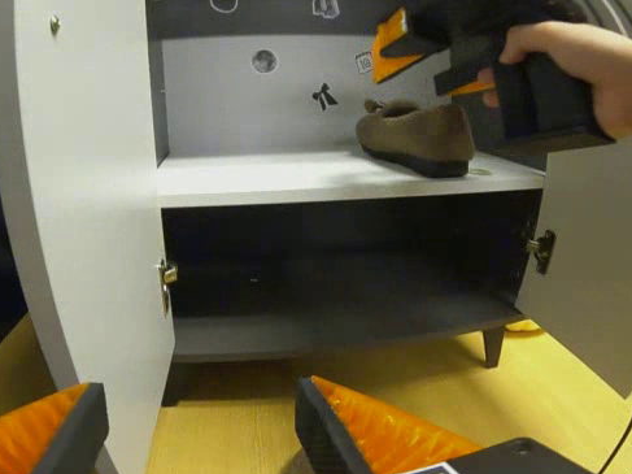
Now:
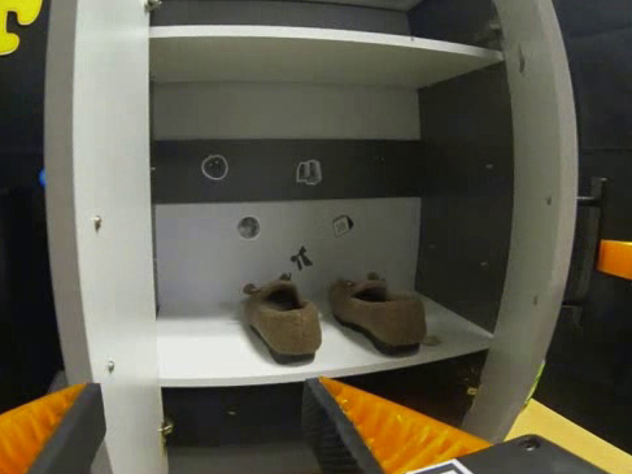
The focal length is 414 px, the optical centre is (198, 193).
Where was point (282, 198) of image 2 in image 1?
[298, 31]
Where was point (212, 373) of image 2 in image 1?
[225, 191]
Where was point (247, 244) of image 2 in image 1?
[264, 79]
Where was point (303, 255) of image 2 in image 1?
[325, 92]
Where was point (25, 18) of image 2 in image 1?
out of view
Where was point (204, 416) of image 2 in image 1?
[220, 277]
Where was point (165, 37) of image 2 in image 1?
out of view
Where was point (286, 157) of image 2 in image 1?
out of view
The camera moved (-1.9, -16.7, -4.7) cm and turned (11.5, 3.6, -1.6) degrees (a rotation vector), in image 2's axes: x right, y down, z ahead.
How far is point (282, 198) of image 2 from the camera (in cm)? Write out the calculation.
Match in image 1: (298, 31)
Lens distortion: too large to triangulate
Estimated depth ≈ 71.3 cm
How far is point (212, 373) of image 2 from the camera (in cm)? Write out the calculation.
Match in image 1: (225, 191)
Lens distortion: too large to triangulate
Estimated depth ≈ 44.8 cm
